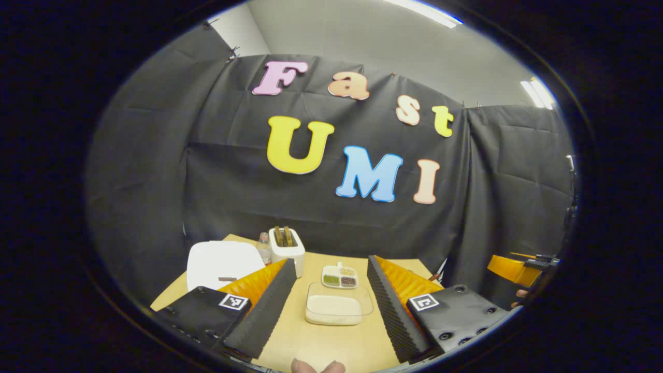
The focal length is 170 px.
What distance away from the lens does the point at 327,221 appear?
0.89 m

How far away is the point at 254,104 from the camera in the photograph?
0.73m

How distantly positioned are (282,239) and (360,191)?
48.5 centimetres

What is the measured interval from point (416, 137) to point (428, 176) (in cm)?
27.1

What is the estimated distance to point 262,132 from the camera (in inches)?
29.86

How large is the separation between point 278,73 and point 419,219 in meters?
1.33

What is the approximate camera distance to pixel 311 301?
0.48 m

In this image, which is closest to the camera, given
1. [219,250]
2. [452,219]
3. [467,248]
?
[219,250]

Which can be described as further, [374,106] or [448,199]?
[448,199]

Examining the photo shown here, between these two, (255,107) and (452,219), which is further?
(452,219)

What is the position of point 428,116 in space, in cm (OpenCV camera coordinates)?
(60.4, -52.4, 81.1)

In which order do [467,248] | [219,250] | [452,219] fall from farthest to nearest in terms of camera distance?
[452,219], [467,248], [219,250]

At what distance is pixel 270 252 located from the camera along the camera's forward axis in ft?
1.89

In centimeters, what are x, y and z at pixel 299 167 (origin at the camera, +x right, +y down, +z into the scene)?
(-16.4, -13.1, 81.1)

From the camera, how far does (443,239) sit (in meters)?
0.87

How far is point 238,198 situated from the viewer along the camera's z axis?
0.79m

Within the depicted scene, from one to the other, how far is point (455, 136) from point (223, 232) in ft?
5.35

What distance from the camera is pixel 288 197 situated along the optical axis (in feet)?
2.74

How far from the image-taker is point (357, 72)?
756 mm

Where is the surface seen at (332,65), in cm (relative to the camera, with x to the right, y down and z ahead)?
(0.5, -87.4, 74.1)

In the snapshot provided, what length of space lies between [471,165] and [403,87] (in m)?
0.72

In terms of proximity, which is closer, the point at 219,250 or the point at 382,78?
the point at 219,250

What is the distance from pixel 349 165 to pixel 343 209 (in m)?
0.26
